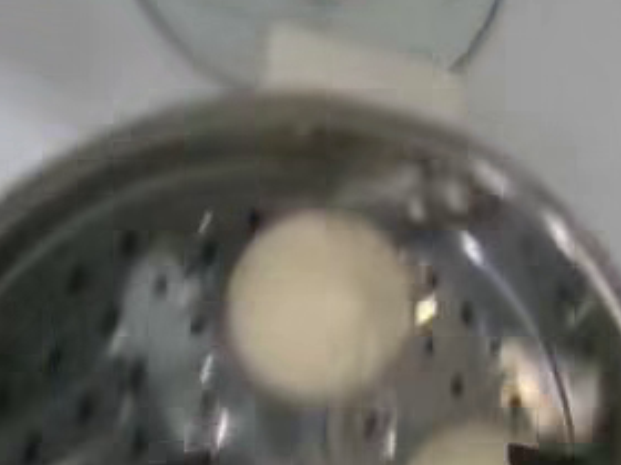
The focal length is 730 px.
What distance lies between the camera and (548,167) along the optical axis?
0.525 meters

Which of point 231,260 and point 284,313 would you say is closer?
point 284,313

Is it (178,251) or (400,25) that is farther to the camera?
(400,25)

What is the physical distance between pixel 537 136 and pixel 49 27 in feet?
1.098

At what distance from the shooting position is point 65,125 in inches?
17.98

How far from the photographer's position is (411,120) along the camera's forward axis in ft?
0.881

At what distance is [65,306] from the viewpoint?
0.294m

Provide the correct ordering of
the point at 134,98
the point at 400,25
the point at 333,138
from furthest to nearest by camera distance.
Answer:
the point at 400,25 → the point at 134,98 → the point at 333,138

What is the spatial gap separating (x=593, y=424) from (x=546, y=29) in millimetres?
340

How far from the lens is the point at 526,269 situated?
1.008 ft

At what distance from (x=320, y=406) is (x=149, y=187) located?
11.6cm

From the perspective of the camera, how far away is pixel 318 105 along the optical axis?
257mm

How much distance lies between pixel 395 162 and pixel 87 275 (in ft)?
0.432

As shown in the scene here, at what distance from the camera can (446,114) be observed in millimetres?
283

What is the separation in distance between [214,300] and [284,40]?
4.29 inches

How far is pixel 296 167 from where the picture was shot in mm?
318

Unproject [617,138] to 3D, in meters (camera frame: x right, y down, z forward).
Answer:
(0.228, -0.069, 0.544)

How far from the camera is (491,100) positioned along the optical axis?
524 millimetres

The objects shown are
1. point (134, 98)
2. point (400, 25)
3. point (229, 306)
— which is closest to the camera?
point (229, 306)

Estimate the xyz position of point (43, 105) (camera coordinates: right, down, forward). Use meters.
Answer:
(-0.162, -0.076, 0.455)

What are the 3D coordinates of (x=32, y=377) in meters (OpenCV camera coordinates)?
(-0.109, 0.057, 0.285)

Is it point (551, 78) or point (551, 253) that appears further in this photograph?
point (551, 78)

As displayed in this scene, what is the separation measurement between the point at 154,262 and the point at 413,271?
11.5 centimetres
